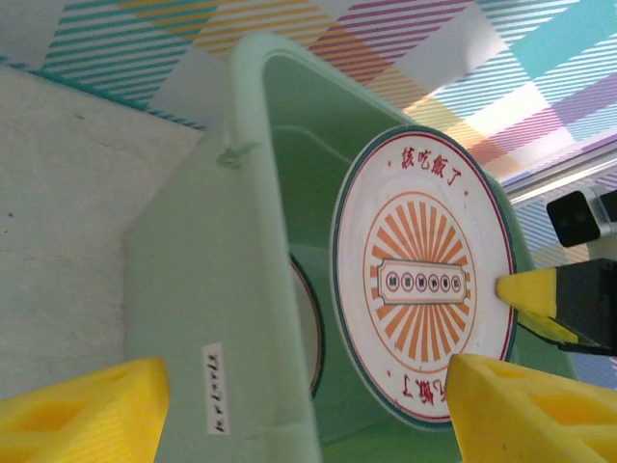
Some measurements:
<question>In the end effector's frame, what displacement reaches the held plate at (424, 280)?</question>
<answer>7.6 centimeters right, then 5.9 centimeters down, then 13.3 centimeters forward</answer>
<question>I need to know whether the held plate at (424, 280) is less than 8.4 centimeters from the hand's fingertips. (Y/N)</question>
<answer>N</answer>
